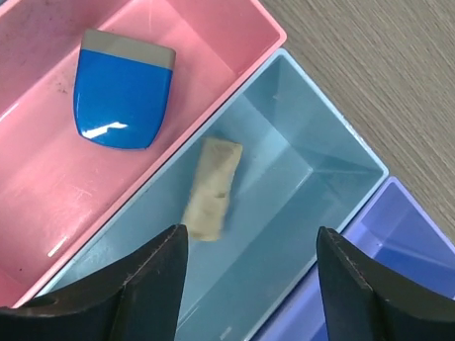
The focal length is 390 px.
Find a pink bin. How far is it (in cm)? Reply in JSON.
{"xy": [207, 22], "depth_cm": 19.0}
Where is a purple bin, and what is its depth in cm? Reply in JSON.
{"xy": [405, 259], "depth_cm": 23.2}
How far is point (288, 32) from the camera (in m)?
0.23
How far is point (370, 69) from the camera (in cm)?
24.9
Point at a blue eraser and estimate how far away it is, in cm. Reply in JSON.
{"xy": [126, 90], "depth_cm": 18.0}
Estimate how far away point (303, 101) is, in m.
0.17
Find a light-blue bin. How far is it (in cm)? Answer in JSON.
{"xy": [286, 151], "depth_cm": 23.0}
